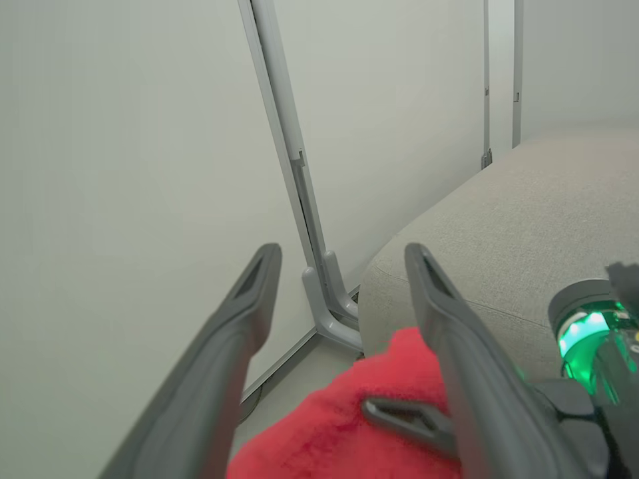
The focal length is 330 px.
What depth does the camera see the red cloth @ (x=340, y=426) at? 12.0 cm
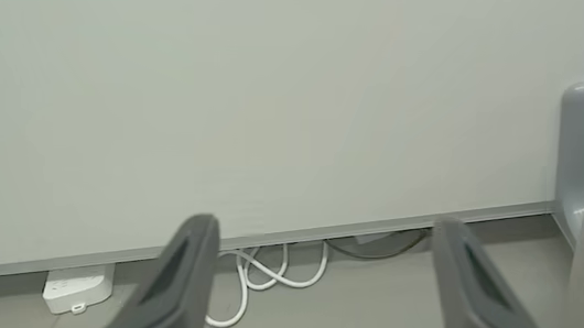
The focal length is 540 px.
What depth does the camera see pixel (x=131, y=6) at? 60.0 cm
